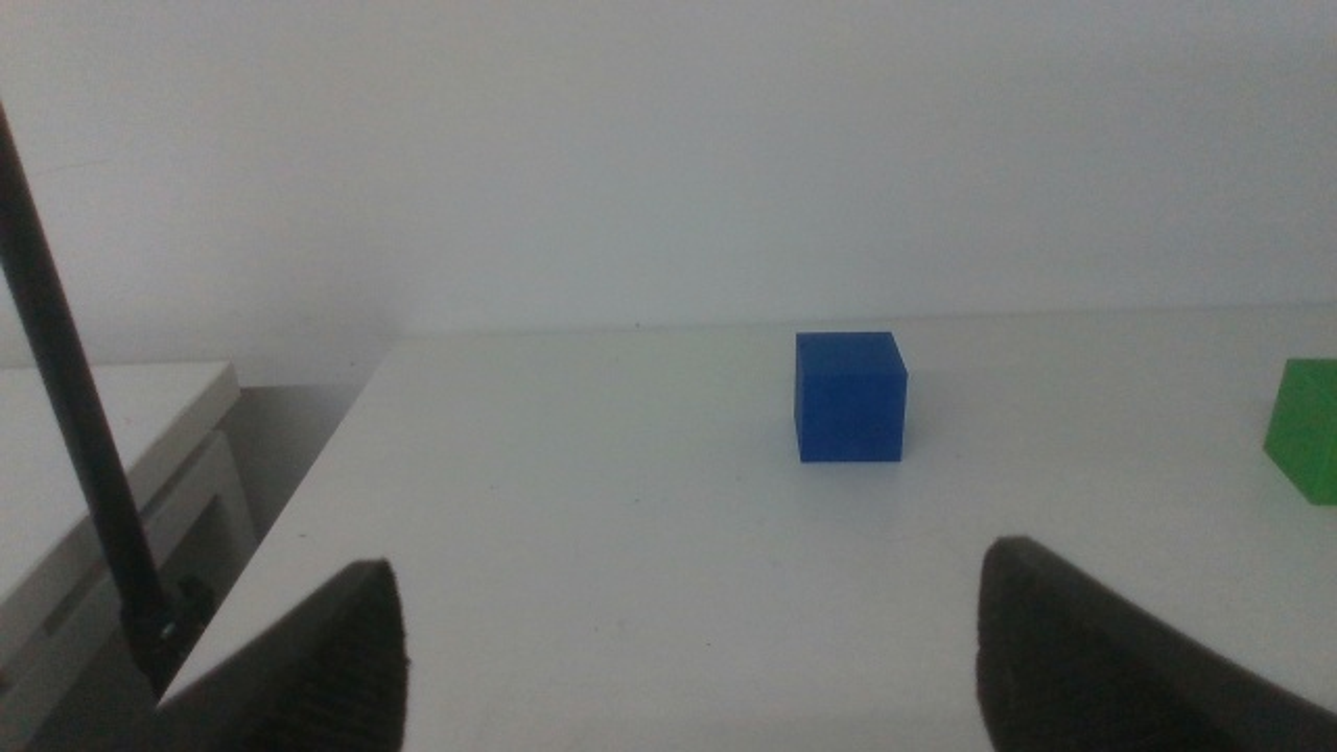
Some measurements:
[request] the blue cube seen at [851, 393], width
(Unit: millimetres)
[reply] Looks like 53 mm.
[request] Which is closer to where the photo was taken from, the blue cube seen at [851, 393] or the grey cabinet seen at [176, 517]?
[reply] The blue cube is closer to the camera.
